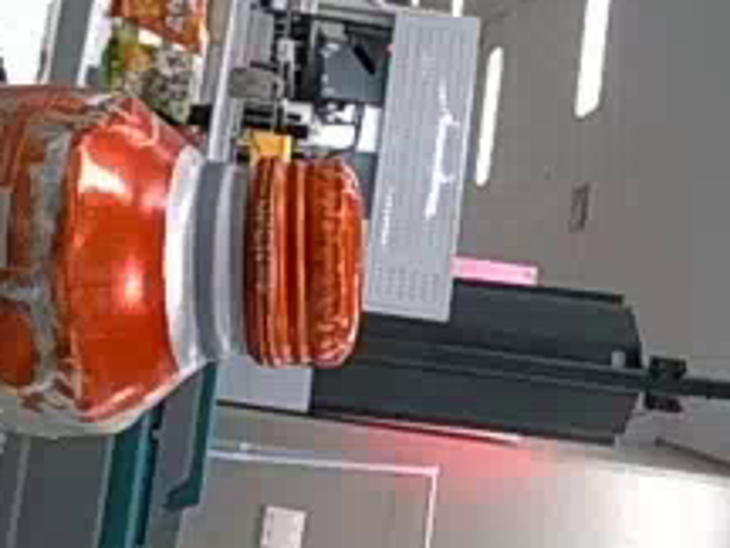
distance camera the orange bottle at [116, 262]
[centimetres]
It's 11.8 centimetres away.
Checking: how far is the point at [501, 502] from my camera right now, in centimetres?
Somewhere near 236.5 centimetres.
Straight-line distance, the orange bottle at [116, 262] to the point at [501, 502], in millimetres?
It comes to 2401 millimetres.
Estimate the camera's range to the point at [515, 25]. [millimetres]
The depth is 6272 millimetres.
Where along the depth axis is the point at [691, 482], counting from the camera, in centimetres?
About 242.7 centimetres.
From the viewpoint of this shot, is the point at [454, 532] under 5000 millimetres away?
Yes
